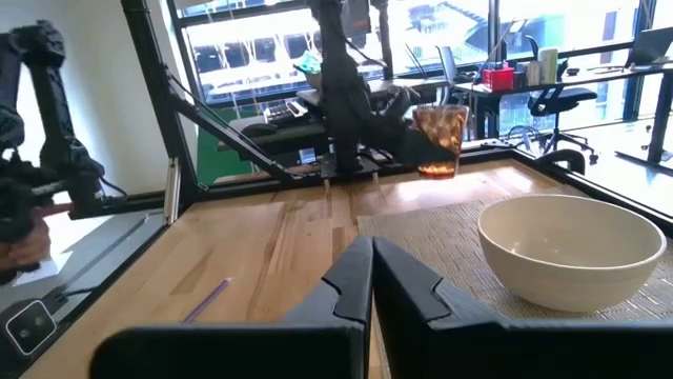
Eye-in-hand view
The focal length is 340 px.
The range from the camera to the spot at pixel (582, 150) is 3.146 meters.
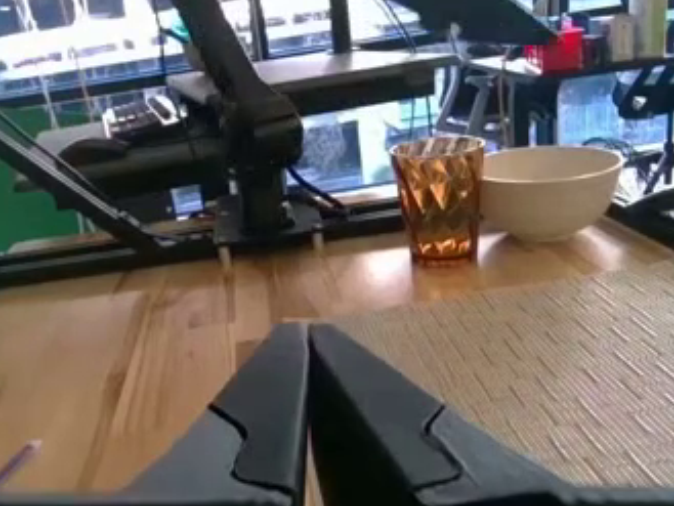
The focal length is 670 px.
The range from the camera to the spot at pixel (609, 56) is 2.384 meters.
